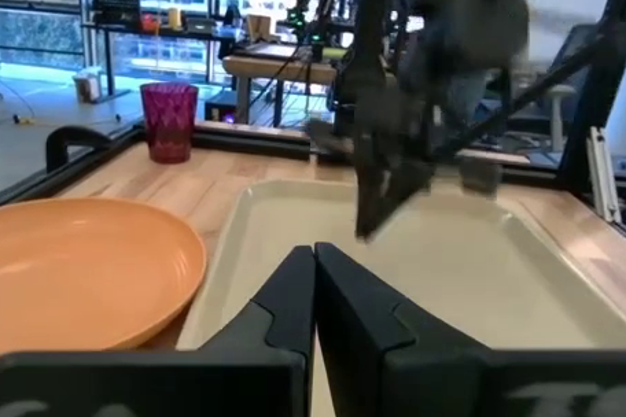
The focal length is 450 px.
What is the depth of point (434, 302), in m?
0.40
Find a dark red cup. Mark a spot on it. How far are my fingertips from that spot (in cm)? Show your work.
Where the fingertips would meet: pixel (312, 263), depth ≈ 11.0 cm
Dark red cup: pixel (166, 98), depth ≈ 65.3 cm
Ahead = object depth − fingertip depth = 65.3 − 11.0 = 54.3 cm
Right of the fingertips ≈ -16.3 cm
Down from the fingertips ≈ -14.8 cm
Straight-line distance = √(ahead² + right² + down²) = √(54.3² + (-16.3)² + (-14.8)²) = 58.6 cm
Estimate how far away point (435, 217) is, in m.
0.57
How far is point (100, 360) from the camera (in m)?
0.04
